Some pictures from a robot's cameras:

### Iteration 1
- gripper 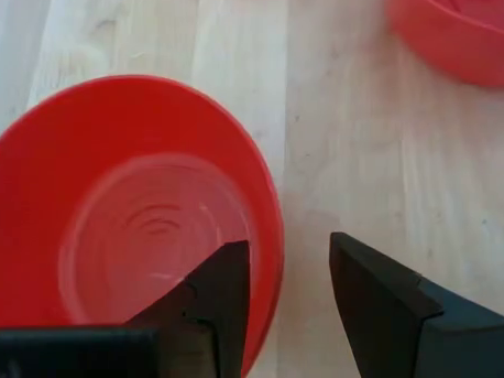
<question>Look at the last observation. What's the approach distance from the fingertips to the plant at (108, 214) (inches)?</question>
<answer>1.6 inches forward.</answer>

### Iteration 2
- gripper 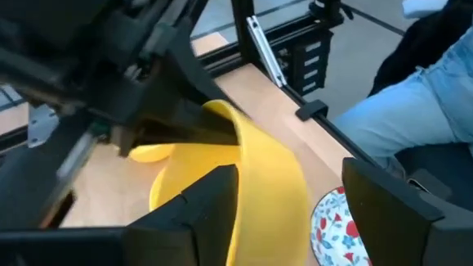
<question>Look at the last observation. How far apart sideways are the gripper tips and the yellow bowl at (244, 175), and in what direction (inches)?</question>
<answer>Something like 0.7 inches to the left.</answer>
